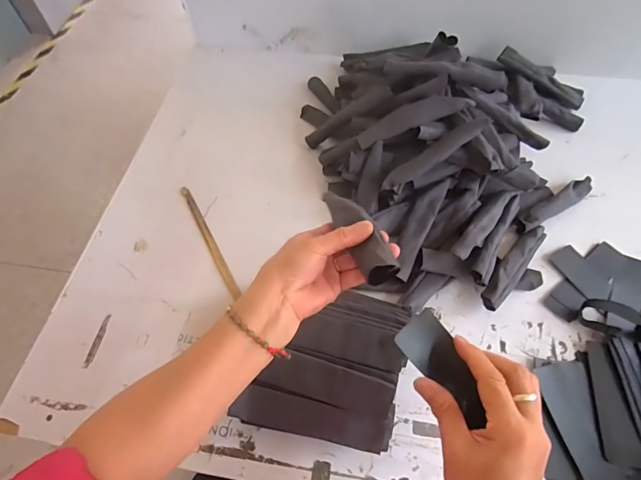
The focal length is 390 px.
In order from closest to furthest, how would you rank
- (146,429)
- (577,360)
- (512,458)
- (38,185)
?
(512,458) < (146,429) < (577,360) < (38,185)

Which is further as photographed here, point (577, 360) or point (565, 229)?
point (565, 229)

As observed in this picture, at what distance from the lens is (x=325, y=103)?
82.4 cm

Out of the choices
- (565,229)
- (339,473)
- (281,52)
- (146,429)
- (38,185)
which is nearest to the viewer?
(146,429)

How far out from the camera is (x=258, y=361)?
0.349 meters

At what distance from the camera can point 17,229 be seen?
1728mm

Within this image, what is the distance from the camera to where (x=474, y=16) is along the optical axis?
2.870ft

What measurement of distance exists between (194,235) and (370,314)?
0.332 m

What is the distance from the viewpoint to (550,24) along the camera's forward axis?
2.771ft

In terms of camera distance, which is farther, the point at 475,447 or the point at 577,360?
the point at 577,360

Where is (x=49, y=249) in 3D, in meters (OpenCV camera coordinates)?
(-1.210, 0.042, 1.724)

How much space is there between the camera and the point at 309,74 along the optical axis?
34.40 inches

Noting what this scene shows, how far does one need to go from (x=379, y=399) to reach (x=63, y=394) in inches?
16.86

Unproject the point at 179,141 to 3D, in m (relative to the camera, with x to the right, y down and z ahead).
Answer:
(-0.284, -0.198, 0.789)

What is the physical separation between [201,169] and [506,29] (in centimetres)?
71.1

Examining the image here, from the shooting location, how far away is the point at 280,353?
0.356 metres

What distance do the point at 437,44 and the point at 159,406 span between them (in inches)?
25.93

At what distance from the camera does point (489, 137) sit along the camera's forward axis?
2.068 feet

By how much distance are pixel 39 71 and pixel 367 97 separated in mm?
2465

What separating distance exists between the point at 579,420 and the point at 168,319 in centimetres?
57.7

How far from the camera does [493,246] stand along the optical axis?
0.585m

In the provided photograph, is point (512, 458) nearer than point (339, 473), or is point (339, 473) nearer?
point (512, 458)

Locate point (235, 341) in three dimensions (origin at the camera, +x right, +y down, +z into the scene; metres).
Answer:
(-0.074, 0.088, 0.335)
